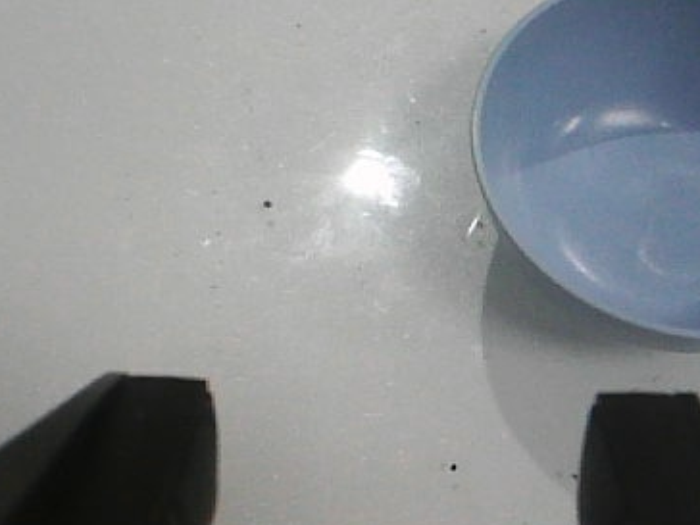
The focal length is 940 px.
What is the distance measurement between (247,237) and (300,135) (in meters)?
0.05

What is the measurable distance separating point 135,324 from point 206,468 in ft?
0.75

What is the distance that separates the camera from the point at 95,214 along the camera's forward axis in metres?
0.35

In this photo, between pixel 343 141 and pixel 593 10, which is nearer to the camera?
pixel 593 10

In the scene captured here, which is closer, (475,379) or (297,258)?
(475,379)

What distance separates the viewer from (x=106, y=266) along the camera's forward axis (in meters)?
0.34

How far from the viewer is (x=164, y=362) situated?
324 millimetres

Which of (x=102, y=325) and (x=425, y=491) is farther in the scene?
(x=102, y=325)

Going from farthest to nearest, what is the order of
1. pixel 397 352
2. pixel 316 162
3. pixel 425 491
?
pixel 316 162 > pixel 397 352 > pixel 425 491

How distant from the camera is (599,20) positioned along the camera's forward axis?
321mm

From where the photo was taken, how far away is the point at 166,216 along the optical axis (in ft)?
1.14

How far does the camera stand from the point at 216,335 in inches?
12.85

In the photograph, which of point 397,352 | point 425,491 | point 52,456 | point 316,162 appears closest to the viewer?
point 52,456

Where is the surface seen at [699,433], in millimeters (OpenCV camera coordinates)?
(38, 18, 100)

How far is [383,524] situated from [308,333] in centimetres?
6.8

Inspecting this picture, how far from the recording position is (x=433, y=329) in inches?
12.68

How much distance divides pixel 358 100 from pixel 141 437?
275mm

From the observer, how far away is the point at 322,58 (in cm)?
37.5

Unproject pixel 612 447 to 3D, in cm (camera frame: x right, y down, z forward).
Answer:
(2.8, 1.9, 9.9)

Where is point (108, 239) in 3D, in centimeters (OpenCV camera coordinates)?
(-8.6, -0.8, 34.6)

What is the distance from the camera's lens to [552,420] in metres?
0.30

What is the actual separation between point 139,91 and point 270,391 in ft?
0.45

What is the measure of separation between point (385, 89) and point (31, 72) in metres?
0.14
